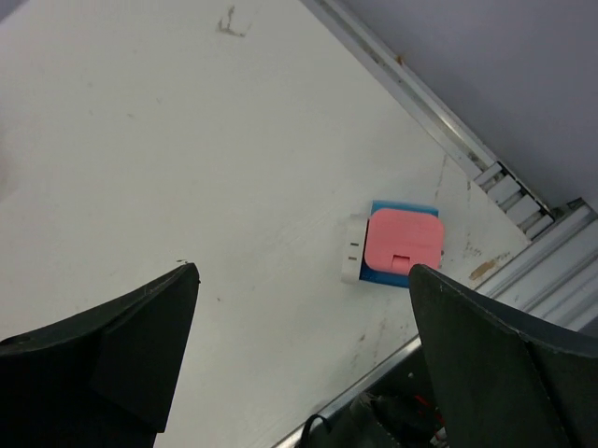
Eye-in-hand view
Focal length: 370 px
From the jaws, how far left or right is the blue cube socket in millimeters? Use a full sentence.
The side offset from the fingertips to the blue cube socket works out to 62 millimeters right.
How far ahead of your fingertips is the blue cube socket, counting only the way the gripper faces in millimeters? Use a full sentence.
In the pointing direction, the distance still to close between the jaws and the blue cube socket is 102 millimeters.
